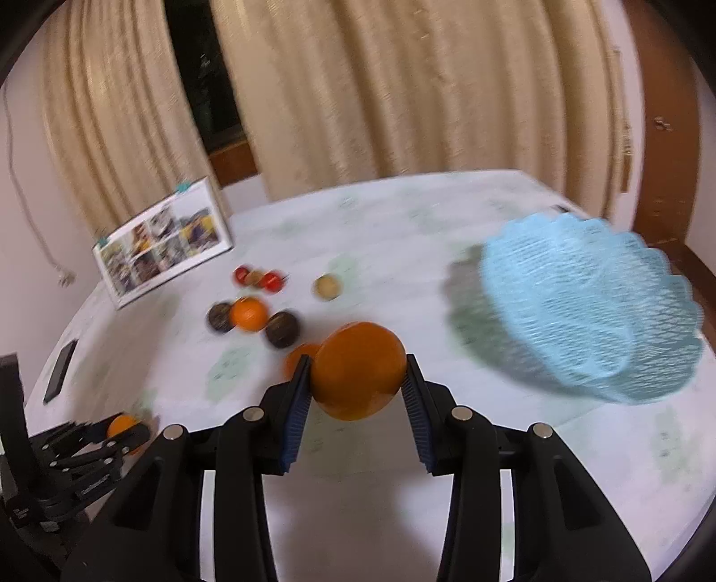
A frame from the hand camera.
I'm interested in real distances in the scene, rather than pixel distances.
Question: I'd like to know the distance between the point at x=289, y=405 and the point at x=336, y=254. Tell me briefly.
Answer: ~0.290 metres

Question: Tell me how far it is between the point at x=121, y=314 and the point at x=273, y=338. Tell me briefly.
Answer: The distance is about 0.422 metres.

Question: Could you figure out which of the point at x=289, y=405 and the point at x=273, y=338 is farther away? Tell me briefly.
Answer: The point at x=273, y=338, I'd say.

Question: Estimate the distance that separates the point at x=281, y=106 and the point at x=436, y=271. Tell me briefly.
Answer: approx 0.619 metres

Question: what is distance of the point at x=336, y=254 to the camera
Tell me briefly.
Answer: Maybe 0.359 metres.

